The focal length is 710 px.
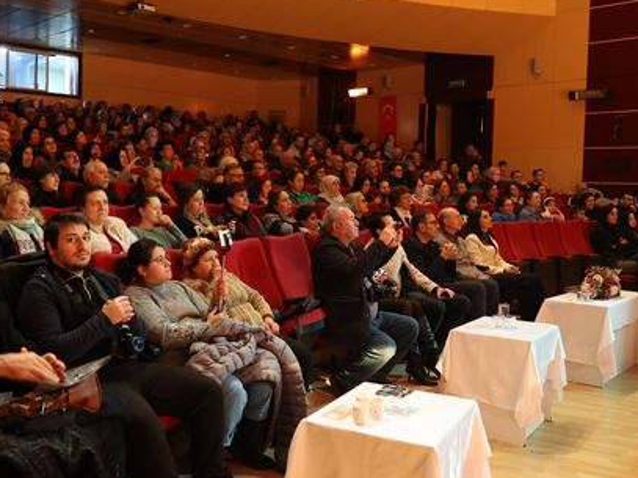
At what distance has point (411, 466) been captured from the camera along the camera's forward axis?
1.88 meters

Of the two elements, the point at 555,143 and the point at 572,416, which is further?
the point at 555,143

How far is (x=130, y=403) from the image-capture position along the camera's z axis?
2.08m

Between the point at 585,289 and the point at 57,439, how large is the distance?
344 centimetres

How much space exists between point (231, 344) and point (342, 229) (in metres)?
1.19

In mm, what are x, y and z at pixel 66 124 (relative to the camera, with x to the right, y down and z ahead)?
(-2611, -1184, 7208)

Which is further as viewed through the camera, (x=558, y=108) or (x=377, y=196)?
(x=558, y=108)

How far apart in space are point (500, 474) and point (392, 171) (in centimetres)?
593

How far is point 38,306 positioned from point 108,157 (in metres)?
4.58

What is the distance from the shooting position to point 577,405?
150 inches

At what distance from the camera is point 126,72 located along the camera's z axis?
1231 centimetres

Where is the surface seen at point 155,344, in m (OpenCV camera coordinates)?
(-0.59, 0.38, 2.54)

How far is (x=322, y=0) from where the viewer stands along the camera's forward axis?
29.3 ft

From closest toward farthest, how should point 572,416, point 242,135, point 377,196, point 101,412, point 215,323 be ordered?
point 101,412 → point 215,323 → point 572,416 → point 377,196 → point 242,135

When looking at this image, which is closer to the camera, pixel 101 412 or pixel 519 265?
pixel 101 412

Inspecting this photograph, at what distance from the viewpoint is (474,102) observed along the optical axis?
38.9 feet

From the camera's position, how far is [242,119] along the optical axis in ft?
44.4

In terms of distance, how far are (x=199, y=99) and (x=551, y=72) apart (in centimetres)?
641

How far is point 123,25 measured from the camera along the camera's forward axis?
10.0 m

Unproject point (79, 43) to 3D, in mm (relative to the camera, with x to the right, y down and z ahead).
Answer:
(-3827, -3128, 11122)

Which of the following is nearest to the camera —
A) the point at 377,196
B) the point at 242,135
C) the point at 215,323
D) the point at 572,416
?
the point at 215,323

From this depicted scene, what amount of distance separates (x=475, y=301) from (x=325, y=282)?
143 centimetres

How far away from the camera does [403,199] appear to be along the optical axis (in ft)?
19.8
